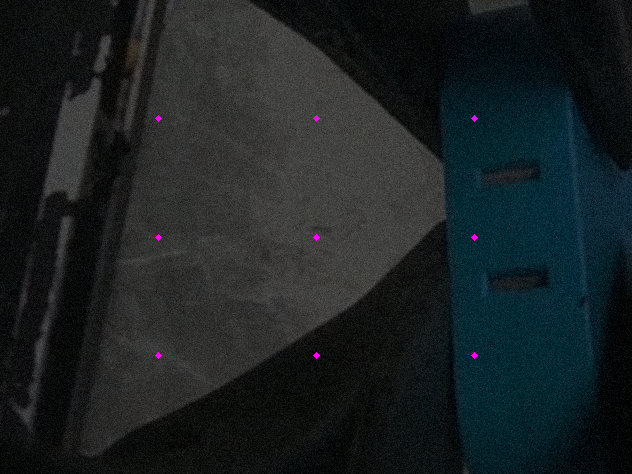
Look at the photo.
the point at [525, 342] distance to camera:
4.7 in
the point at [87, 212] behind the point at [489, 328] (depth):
7.5 in
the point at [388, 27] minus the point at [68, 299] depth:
-7.5 in
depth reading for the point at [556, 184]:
4.7 in
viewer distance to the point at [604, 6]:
4.1 in
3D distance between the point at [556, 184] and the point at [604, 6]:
0.9 in
